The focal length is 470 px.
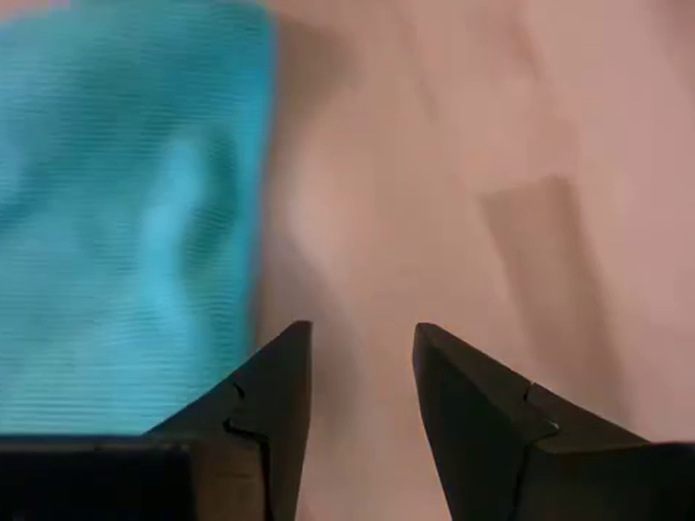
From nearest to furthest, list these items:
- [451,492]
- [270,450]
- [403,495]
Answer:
[270,450], [451,492], [403,495]

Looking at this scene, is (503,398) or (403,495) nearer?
(503,398)

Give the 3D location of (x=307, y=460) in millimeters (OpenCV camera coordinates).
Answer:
(-12, 58, 135)

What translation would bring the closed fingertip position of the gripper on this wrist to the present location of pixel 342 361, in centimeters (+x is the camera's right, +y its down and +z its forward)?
(-0.8, 1.0, 3.2)

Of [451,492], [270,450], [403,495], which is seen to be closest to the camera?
[270,450]

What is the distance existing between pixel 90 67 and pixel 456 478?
0.522 feet

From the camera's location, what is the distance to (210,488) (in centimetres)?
3.9

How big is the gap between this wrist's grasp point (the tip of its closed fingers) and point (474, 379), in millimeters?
36

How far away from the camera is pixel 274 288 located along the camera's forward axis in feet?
0.48

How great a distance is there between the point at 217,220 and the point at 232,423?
0.320ft

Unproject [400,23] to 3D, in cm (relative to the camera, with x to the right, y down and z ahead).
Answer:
(1.9, -8.5, 16.8)

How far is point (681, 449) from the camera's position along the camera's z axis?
1.49 inches

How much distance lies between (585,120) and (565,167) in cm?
1.9

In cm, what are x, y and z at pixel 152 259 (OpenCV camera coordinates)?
(-6.1, 0.0, 14.5)

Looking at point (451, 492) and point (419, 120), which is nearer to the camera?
point (451, 492)

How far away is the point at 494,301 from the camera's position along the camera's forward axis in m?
0.15

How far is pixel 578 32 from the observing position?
168 mm

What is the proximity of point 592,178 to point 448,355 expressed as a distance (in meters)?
0.10

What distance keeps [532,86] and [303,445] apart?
0.14 m

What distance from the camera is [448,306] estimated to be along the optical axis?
0.478ft

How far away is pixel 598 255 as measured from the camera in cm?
15.0

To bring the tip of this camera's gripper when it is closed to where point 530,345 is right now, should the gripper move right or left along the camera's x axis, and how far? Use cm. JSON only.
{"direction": "right", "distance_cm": 4.9}

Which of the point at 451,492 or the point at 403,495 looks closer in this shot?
the point at 451,492

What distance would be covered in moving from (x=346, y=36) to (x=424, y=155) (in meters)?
0.05

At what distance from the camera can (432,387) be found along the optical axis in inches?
3.67

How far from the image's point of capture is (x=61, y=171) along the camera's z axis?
0.15 meters

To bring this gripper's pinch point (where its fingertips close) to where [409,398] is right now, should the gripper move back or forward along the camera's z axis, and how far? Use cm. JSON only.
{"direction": "forward", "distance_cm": 3.0}
